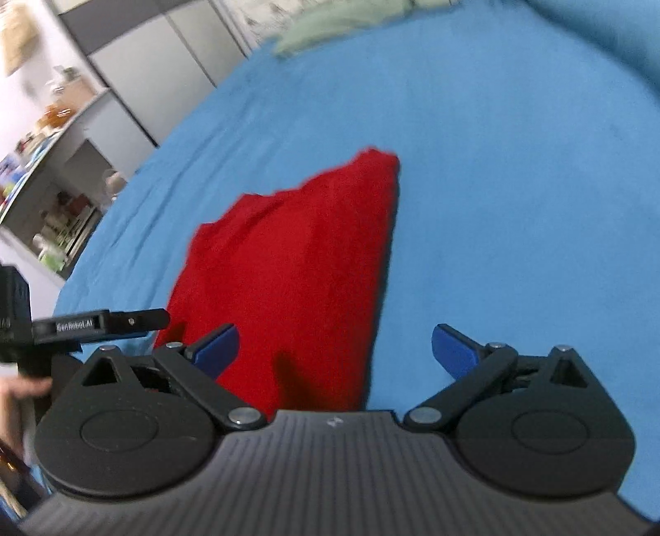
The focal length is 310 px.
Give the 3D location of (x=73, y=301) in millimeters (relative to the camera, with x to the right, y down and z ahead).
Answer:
(-535, 76, 461)

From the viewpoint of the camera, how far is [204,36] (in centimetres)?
119.7

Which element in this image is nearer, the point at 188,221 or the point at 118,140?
the point at 188,221

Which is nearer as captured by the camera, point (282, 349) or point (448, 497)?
point (448, 497)

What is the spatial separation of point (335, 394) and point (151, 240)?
0.440 meters

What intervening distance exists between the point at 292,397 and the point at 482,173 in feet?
0.832

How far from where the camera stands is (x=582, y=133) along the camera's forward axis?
0.767 feet

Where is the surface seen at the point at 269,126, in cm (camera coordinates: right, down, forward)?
(-12.2, -25.8, 53.2)

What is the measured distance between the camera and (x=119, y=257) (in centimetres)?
47.7

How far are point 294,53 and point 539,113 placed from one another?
0.858 m

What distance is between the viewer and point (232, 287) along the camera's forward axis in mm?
269

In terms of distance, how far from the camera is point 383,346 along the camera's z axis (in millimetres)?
206

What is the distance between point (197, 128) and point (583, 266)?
0.887 meters

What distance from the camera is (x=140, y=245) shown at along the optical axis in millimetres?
472

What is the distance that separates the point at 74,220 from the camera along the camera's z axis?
91.1cm

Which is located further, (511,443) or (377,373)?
(377,373)

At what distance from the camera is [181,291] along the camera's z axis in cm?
29.3

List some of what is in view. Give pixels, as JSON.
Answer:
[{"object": "red garment", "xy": [297, 268]}]
